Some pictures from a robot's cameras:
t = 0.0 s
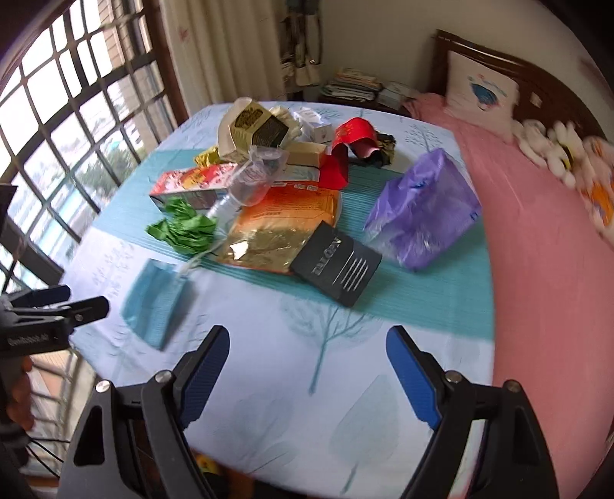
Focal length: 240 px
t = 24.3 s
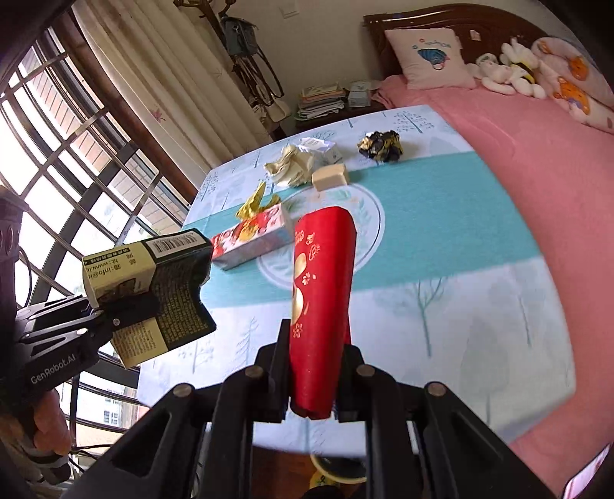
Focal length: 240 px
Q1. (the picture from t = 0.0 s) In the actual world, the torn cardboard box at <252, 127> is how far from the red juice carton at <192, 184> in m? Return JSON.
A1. {"estimate_m": 0.110}

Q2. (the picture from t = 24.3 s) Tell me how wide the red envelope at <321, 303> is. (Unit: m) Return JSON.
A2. {"estimate_m": 0.023}

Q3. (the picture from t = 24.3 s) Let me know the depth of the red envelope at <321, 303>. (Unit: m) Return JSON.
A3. {"estimate_m": 0.087}

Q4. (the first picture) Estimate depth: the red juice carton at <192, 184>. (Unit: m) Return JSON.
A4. {"estimate_m": 0.270}

